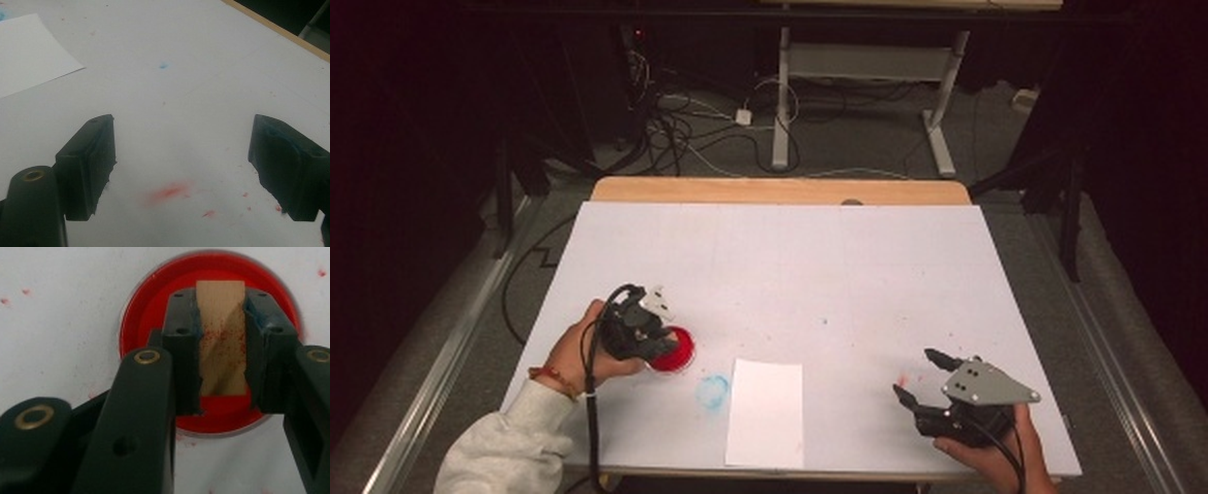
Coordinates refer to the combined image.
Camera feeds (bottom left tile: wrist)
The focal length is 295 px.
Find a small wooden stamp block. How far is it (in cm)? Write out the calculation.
Pixel: (222, 338)
Edges: (220, 280), (223, 395)
Size in pixels = √((223 − 220)² + (395 − 280)²) = 115 px
True size ≈ 4.0 cm
Distance from the camera = focal length × true size ÷ size in pixels = 295 × 4.0 ÷ 115 = 10.3 cm
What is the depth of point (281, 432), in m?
0.131
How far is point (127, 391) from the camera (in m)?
0.065
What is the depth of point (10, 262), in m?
0.147
